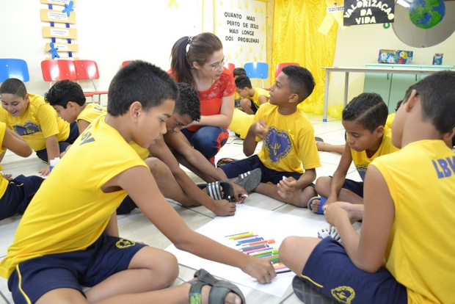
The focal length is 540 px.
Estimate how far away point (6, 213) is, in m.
2.728
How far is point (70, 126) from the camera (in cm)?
410.1
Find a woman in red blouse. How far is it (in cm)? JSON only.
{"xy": [208, 87], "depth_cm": 329.8}
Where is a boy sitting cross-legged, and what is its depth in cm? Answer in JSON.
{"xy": [282, 142], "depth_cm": 300.7}
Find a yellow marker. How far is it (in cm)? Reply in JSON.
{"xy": [241, 236], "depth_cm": 250.7}
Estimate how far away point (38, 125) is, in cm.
374.8
